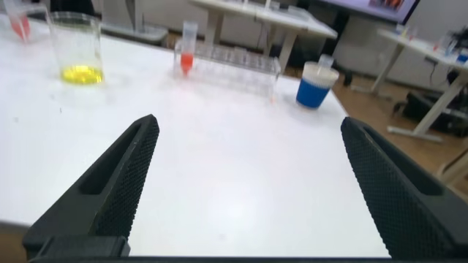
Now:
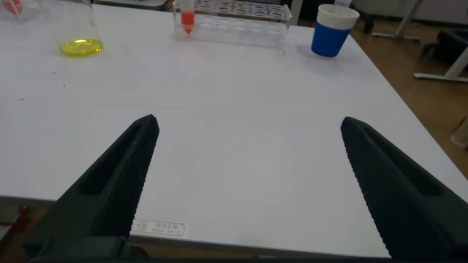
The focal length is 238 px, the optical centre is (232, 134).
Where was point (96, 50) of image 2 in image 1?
[97, 80]
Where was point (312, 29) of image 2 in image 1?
[298, 82]
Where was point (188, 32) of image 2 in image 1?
[185, 72]
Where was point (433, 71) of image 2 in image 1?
[403, 127]
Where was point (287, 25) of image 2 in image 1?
[276, 77]
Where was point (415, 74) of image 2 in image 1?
[388, 128]
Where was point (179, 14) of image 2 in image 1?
[179, 56]
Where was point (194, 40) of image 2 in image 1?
[190, 80]
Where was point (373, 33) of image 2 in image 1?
[351, 87]
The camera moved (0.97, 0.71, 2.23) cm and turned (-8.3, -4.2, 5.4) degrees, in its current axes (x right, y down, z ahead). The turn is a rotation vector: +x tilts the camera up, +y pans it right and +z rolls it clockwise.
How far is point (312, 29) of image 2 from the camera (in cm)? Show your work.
In image 1: (298, 82)
Lens distortion: small
Without the rotation = (298, 82) rotated by (8.3, 4.2, -5.4) degrees = (313, 35)
Disparity in y = 35 − 29 = 6 px, too small to triangulate
Estimated depth ≈ 62.2 cm
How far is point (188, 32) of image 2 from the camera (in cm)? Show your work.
In image 1: (185, 72)
Lens distortion: small
Without the rotation = (185, 72) rotated by (8.3, 4.2, -5.4) degrees = (194, 39)
Disparity in y = 39 − 32 = 7 px, too small to triangulate
Estimated depth ≈ 51.4 cm
